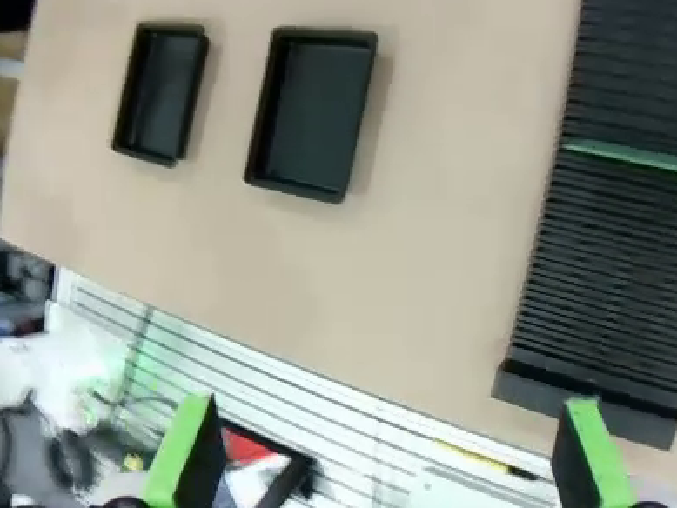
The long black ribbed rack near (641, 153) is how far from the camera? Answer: The camera is 51.2 cm from the long black ribbed rack near (641, 153).
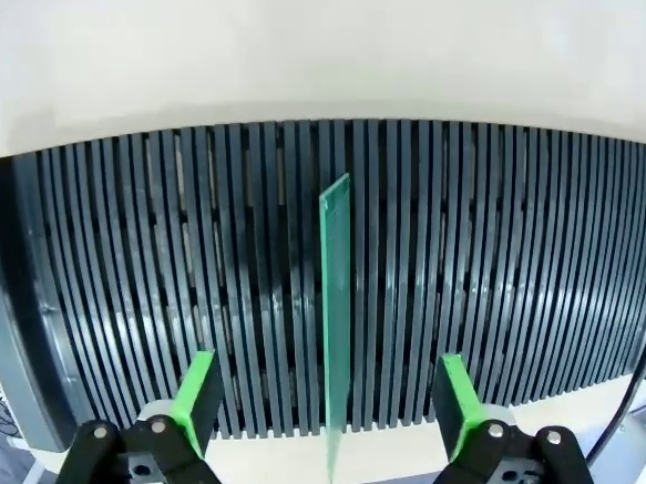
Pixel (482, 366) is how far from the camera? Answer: The camera is 22.1 cm from pixel (482, 366).
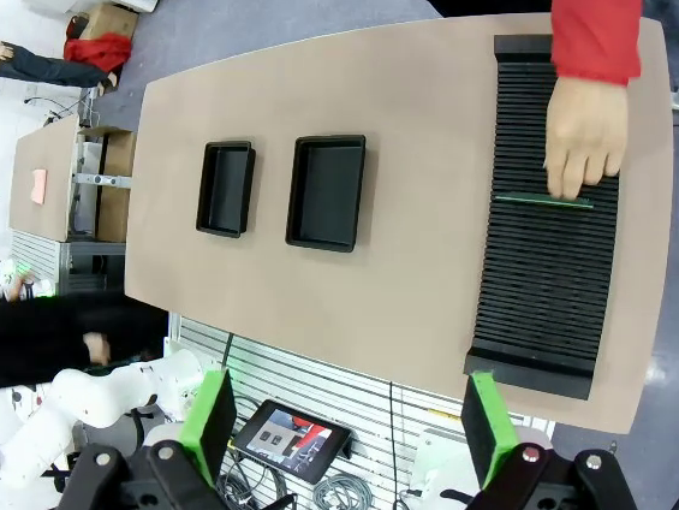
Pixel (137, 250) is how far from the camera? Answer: The camera is 105.8 cm from pixel (137, 250).
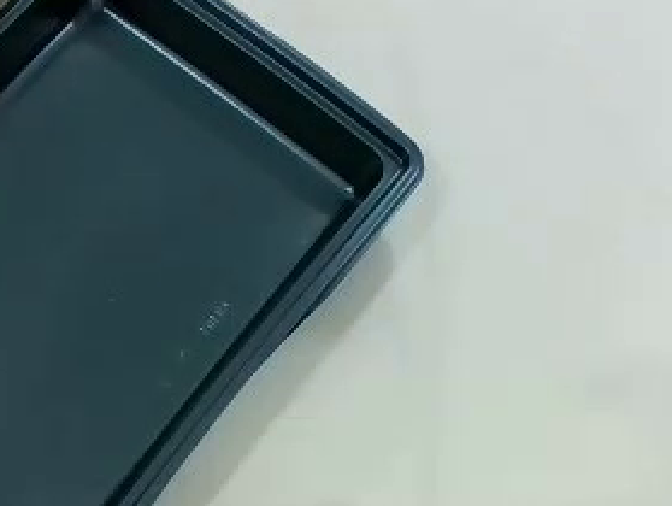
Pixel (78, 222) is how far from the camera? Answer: The camera is 26.3 cm from pixel (78, 222).
